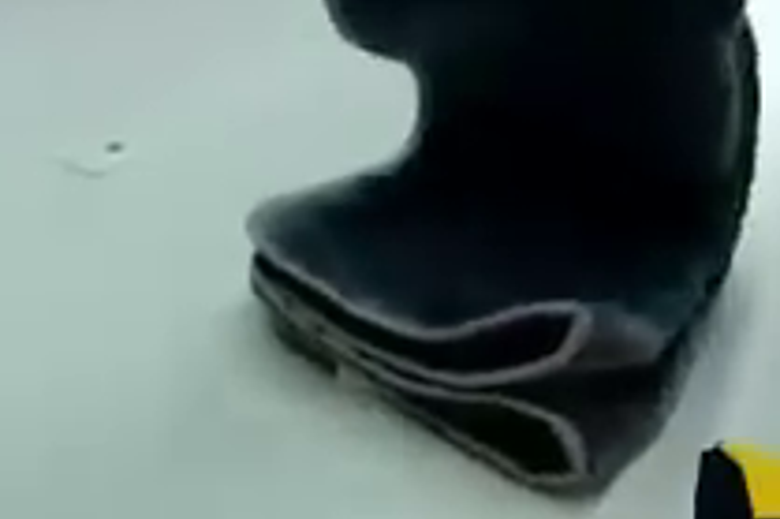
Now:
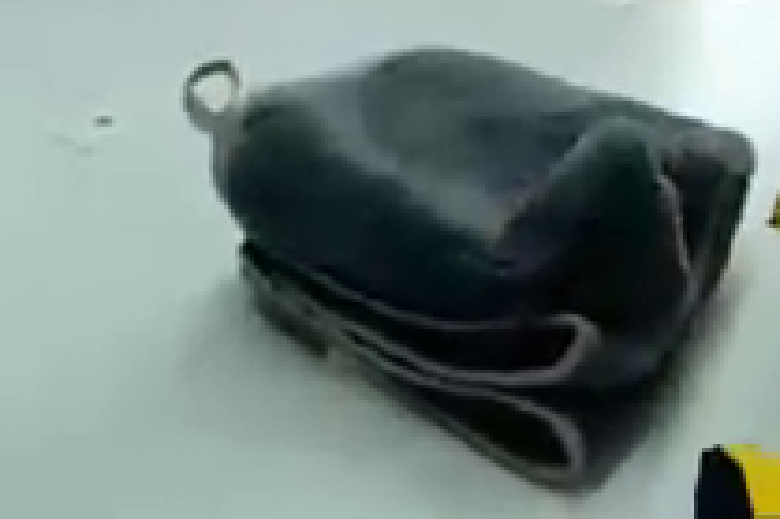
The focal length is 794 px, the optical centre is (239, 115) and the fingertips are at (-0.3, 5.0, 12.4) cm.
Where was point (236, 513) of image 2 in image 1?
out of view
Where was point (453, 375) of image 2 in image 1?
[457, 382]
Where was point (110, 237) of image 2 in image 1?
[122, 258]
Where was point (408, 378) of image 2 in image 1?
[415, 391]
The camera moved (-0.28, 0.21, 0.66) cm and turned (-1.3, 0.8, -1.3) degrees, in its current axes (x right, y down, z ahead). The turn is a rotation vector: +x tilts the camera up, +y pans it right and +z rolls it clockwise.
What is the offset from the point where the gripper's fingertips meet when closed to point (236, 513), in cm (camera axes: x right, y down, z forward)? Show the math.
Same point in image 1: out of view, so can't triangulate
Depth ~ 21.2 cm
Right of the camera ~ -0.1 cm
Down from the camera ~ 11.6 cm
Offset = (right, down, depth) - fingertips = (-0.1, 11.6, 21.2) - (-0.3, 5.0, 12.4) = (0.2, 6.6, 8.8) cm
Is that point where the fingertips would close? no
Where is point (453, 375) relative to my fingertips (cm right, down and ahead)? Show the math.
Same point in image 1: (457, 382)
Lens distortion: large, but it mostly cancels out here
With the camera's turn undone = (457, 382) rotated by (1.3, -0.8, 1.3) degrees = (438, 366)
Disparity in x = 438 - 453 = -15 px
Pixels from centre = 438 - 239 = 199 px
Depth = (focal length * move right - pixels from centre * move ahead) / disparity = (794 * (-0.28) - 199 * 0.66) / (-15) = (-222.32 - 131.34) / (-15) = -353.66 / (-15) = 23.6 cm
Right of the camera ~ 6.8 cm
Down from the camera ~ 8.2 cm
Offset = (right, down, depth) - fingertips = (6.8, 8.2, 23.6) - (-0.3, 5.0, 12.4) = (7.1, 3.2, 11.2) cm
Is that point where the fingertips would close? no
